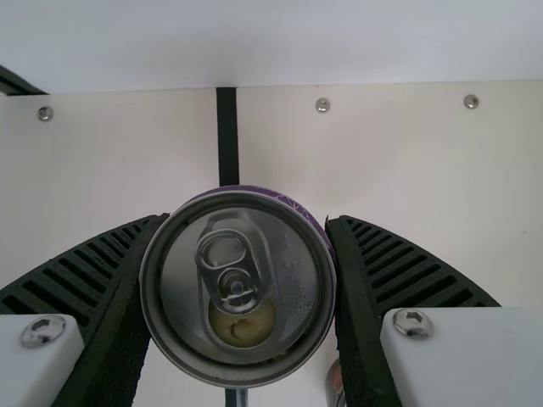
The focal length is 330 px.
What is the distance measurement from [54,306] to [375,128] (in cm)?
28.6

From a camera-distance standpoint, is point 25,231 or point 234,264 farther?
point 25,231

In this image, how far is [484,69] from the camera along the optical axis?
28.5 cm

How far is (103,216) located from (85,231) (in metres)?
0.021

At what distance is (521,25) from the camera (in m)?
0.223

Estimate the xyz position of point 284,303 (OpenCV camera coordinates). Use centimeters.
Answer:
(0.3, 2.8, 9.2)

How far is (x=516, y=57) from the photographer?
266mm

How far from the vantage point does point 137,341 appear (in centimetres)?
8.7

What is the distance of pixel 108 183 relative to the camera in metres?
0.301

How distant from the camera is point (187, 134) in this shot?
30.3 cm

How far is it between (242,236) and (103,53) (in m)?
0.222

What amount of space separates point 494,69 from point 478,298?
29.2 cm

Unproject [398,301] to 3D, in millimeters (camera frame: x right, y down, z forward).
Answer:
(29, 22, 76)

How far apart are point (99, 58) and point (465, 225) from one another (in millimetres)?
335

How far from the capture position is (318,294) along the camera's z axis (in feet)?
0.304

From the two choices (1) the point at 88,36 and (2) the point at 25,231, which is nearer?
(1) the point at 88,36

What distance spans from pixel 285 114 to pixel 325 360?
223 mm

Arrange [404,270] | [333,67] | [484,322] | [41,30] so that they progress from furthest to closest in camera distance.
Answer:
1. [333,67]
2. [41,30]
3. [404,270]
4. [484,322]

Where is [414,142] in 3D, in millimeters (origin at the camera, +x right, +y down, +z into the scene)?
(131, -55, 305)

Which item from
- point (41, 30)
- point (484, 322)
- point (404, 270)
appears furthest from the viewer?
point (41, 30)

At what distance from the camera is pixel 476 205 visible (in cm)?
30.2

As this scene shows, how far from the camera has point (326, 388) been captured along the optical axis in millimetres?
291

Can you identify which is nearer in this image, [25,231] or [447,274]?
[447,274]
